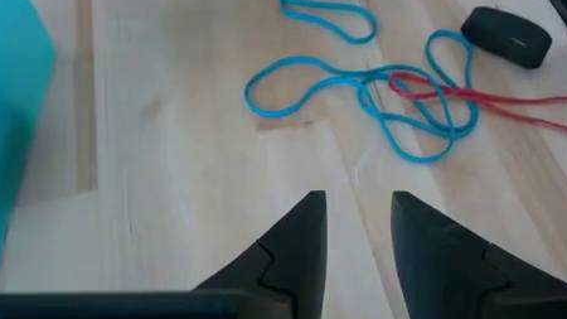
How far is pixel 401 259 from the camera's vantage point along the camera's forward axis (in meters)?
0.094

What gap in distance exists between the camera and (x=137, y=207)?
0.221 metres

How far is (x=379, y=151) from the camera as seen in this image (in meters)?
0.230

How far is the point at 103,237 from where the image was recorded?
0.216 metres

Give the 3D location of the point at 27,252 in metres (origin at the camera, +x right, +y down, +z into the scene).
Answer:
(-0.124, 0.045, 0.214)

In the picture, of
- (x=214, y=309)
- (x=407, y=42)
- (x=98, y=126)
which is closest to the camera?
(x=214, y=309)

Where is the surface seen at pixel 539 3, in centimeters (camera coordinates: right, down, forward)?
(18.7, -11.4, 27.4)

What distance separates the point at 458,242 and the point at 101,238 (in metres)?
0.189

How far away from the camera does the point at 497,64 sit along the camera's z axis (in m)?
0.253

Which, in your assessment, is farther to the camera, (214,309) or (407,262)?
(407,262)

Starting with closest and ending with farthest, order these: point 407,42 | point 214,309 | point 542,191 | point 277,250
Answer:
point 214,309, point 277,250, point 542,191, point 407,42

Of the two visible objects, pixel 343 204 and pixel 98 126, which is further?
pixel 98 126

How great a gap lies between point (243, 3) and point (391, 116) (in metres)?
0.129

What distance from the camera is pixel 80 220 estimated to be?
22.0 centimetres

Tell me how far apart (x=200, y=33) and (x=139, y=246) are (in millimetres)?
138

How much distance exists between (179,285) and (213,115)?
9.5cm

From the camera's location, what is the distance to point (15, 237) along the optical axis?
21.7 cm

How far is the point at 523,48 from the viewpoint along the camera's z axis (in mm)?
238

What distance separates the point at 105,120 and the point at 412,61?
0.190 meters

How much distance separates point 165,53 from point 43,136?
8.3 cm

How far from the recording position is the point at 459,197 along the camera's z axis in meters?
0.218

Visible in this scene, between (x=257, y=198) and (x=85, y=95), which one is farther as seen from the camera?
(x=85, y=95)

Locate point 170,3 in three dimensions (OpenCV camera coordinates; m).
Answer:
(-0.076, -0.106, 0.279)
